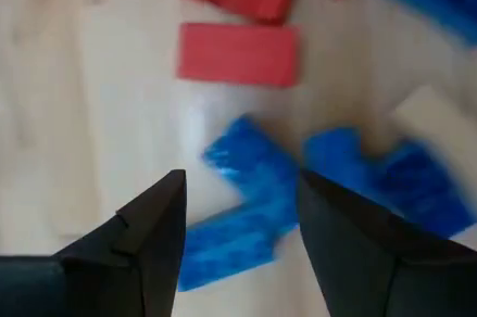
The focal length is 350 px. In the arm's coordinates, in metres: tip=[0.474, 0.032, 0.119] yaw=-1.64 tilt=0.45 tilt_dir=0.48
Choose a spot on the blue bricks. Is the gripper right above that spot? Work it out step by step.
Blue bricks: pixel (261, 198)
Where the gripper would land: (265, 165)
Error right in the image ≈ -0.002 m
Error up in the image ≈ -0.017 m
Image right, in the arm's axes = (cos(yaw), sin(yaw)) = (cos(-1.64), sin(-1.64)) = (-0.069, -0.998)
Image up, in the arm's axes = (-sin(yaw), cos(yaw)) = (0.998, -0.069)
Move = error right · image right + error up · image up = -0.002 · (-0.069, -0.998) + (-0.017) · (0.998, -0.069) = (-0.017, 0.003) m
New position = tip + move = (0.474, 0.032) + (-0.017, 0.003) = (0.457, 0.035) m
Distance to move = √((-0.017)² + 0.003²) = 0.017 m
Lined up (within 0.02 m)? 0.017 < 0.02, so yes
